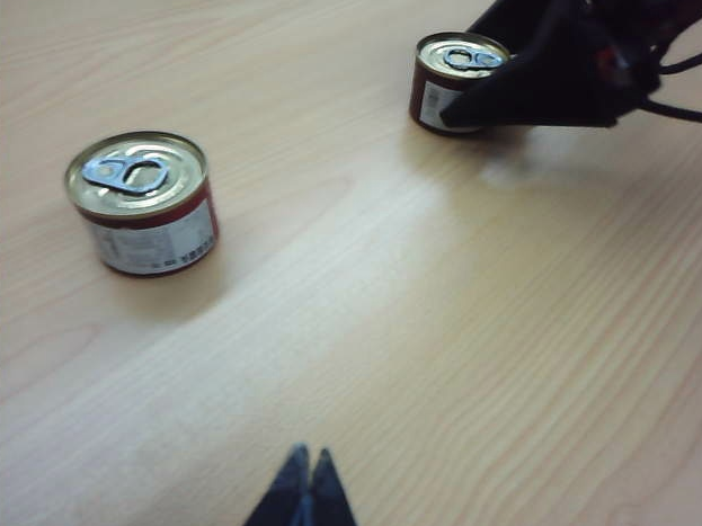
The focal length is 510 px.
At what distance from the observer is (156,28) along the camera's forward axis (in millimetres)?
379

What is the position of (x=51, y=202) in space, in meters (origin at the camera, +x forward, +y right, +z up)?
(0.253, -0.145, 0.030)

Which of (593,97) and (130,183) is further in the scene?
(593,97)

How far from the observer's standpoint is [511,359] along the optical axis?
7.96 inches

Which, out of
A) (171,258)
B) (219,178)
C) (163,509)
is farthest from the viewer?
(219,178)

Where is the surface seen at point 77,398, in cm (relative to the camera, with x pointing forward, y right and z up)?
(18.6, -9.8, -4.8)

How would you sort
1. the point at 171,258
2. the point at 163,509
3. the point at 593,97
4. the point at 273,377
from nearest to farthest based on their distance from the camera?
the point at 163,509 → the point at 273,377 → the point at 171,258 → the point at 593,97

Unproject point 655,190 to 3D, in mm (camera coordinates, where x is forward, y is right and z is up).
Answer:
(277, 166, 39)

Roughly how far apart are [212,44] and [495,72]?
0.212m

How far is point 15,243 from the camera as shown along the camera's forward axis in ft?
0.770

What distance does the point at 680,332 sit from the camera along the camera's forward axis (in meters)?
0.214

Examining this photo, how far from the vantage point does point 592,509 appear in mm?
166

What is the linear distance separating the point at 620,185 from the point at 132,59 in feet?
1.038

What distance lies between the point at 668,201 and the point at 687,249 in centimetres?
3.6

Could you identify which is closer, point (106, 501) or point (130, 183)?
point (106, 501)

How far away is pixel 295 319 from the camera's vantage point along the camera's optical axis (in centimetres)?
21.1

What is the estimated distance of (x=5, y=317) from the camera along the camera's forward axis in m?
0.208

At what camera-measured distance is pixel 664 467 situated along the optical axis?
0.175 meters

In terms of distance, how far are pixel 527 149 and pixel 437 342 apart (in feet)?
0.499

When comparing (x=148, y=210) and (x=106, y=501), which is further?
(x=148, y=210)

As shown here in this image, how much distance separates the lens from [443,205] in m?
0.262

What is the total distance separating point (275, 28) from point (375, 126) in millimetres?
144

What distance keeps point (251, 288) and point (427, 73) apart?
0.157 m
